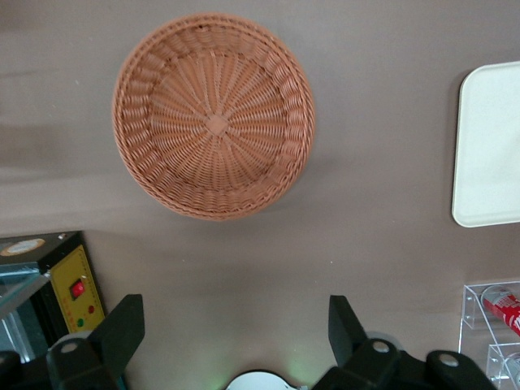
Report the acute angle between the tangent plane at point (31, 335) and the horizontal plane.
around 2 degrees
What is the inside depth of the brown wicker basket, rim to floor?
around 5.0 cm
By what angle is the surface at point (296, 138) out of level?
around 56 degrees
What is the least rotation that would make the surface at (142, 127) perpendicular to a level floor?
around 38 degrees
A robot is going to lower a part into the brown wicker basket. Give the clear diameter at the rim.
around 27.3 cm
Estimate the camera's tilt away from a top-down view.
around 17 degrees
